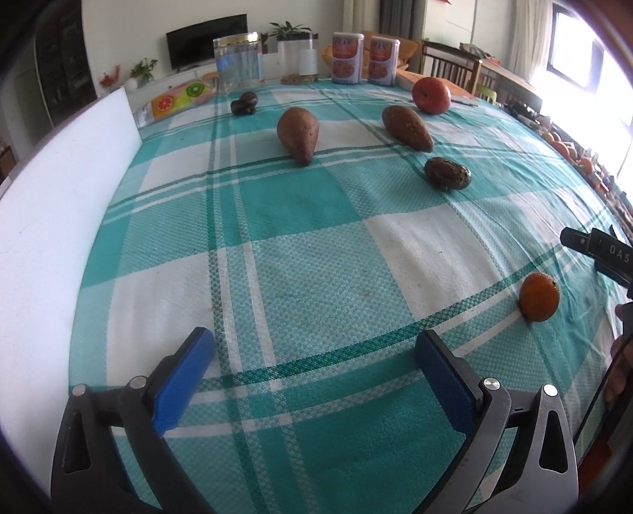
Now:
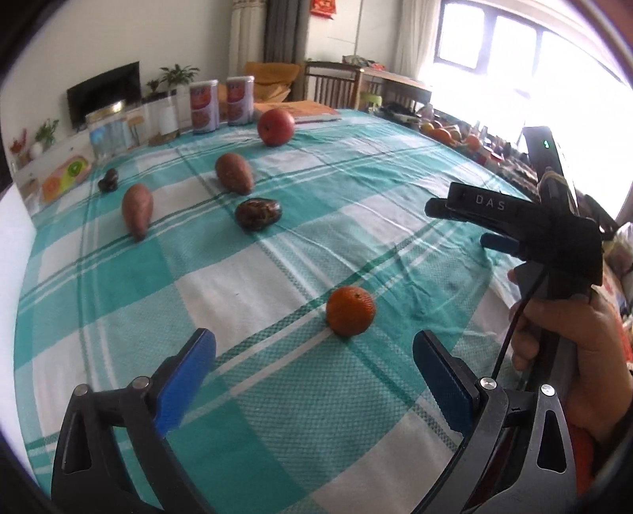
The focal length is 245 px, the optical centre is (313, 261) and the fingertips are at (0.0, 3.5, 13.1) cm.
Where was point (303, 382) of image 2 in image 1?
[501, 361]
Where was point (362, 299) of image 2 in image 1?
[556, 288]
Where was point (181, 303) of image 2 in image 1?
[375, 247]
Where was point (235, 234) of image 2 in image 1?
[424, 188]
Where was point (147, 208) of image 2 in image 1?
[315, 134]
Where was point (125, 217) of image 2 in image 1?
[283, 138]
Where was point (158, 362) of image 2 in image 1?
[345, 315]
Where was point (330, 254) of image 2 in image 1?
[511, 237]
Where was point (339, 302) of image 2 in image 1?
[541, 286]
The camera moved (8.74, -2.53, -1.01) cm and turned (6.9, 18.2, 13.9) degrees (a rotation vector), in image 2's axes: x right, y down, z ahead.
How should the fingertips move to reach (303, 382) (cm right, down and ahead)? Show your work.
Same point in image 1: (501, 361)
Lens distortion: too large to triangulate
Depth ≈ 13.1 cm
Right of the camera ≈ -0.6 cm
Down from the camera ≈ 7.1 cm
Offset = (right, down, depth) - fingertips = (-0.6, 7.1, 13.1) - (0.0, 3.5, 13.1) = (-0.6, 3.6, 0.0) cm
Would closing now pinch that exact spot? no
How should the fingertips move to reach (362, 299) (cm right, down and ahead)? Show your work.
Same point in image 1: (556, 288)
Lens distortion: too large to triangulate
Depth ≈ 14.8 cm
Right of the camera ≈ 3.1 cm
Down from the camera ≈ 2.4 cm
Offset = (right, down, depth) - fingertips = (3.1, 2.4, 14.8) - (0.0, 3.5, 13.1) = (3.1, -1.1, 1.7) cm
Would closing now pinch that exact spot? no
